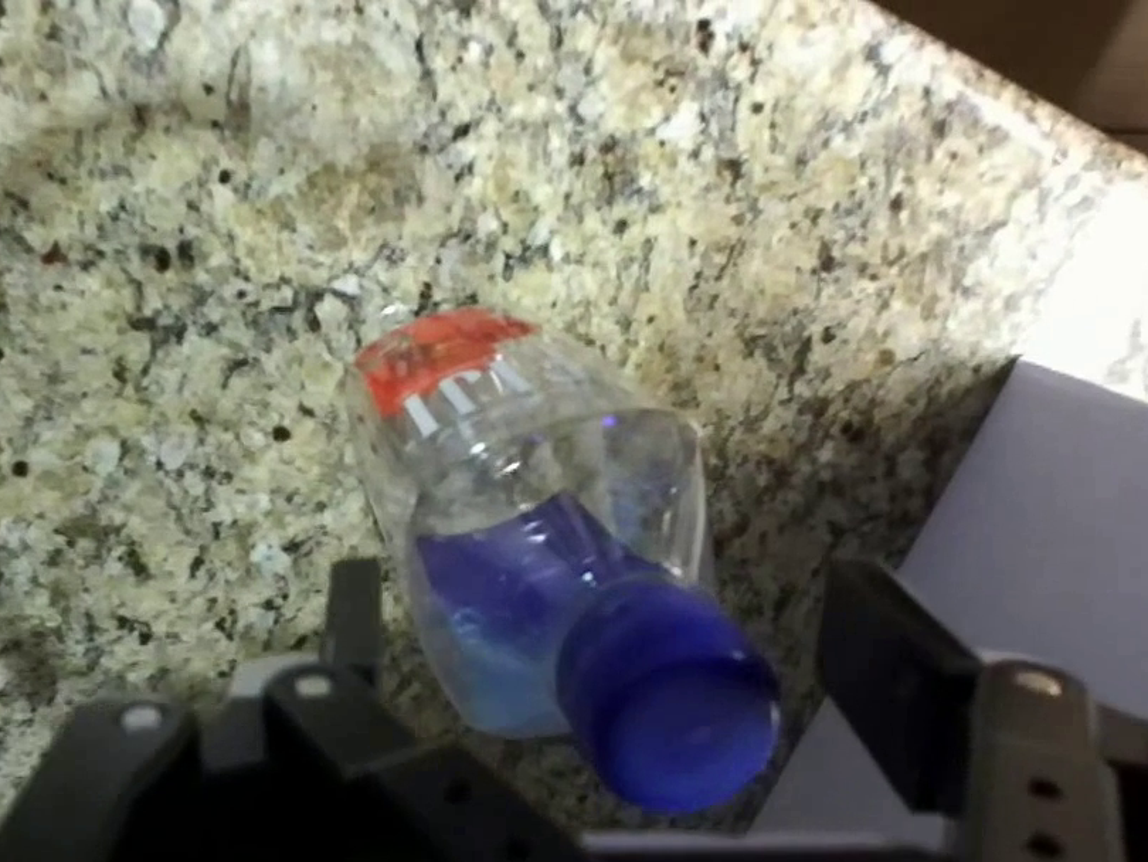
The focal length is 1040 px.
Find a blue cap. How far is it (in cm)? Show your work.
Location: (663, 682)
Endpoints: (591, 603), (739, 790)
Apparent span = √((739 − 591)² + (790 − 603)²) = 238 px
Physical span ≈ 3.5 cm
Depth = focal length × physical span ÷ apparent span = 1040 × 3.5 ÷ 238 = 15.3 cm
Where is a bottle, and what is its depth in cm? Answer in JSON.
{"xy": [607, 621], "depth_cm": 15.6}
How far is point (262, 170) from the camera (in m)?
0.280
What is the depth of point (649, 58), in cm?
28.8
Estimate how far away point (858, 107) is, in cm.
30.3
